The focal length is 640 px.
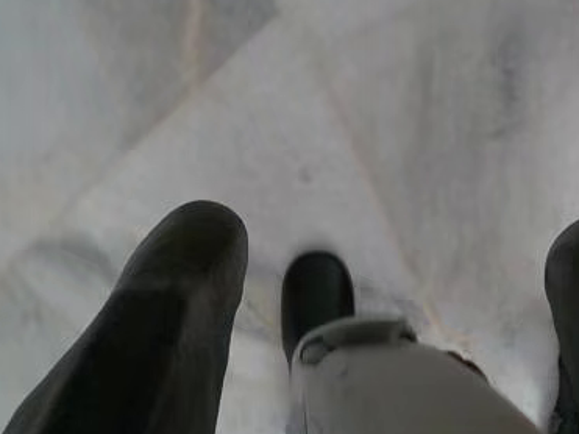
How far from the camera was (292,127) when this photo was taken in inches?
24.42

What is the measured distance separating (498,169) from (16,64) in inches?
18.63

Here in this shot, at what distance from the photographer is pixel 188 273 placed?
8.2 cm

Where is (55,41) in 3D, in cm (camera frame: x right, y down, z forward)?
(-21.9, -16.6, 62.5)

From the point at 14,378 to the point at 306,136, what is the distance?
37.0 cm

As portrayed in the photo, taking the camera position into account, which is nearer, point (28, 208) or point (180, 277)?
point (180, 277)

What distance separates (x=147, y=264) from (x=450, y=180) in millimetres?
562

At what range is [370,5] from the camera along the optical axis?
0.613 m

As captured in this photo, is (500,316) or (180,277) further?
(500,316)

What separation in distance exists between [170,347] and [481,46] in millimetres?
607

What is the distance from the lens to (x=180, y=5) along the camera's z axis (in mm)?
619

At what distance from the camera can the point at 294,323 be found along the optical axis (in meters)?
0.597

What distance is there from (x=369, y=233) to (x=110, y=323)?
0.560 meters

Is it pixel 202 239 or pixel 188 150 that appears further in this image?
pixel 188 150

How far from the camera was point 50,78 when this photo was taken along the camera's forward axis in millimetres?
627

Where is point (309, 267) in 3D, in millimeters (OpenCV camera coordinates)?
(20, 49, 614)

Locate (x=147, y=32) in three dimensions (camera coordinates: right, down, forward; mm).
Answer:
(-133, -176, 621)

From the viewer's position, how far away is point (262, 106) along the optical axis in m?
0.620

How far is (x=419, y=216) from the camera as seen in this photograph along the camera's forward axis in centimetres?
62.0

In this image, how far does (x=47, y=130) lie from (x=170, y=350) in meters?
0.609

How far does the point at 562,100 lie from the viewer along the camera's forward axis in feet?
2.008
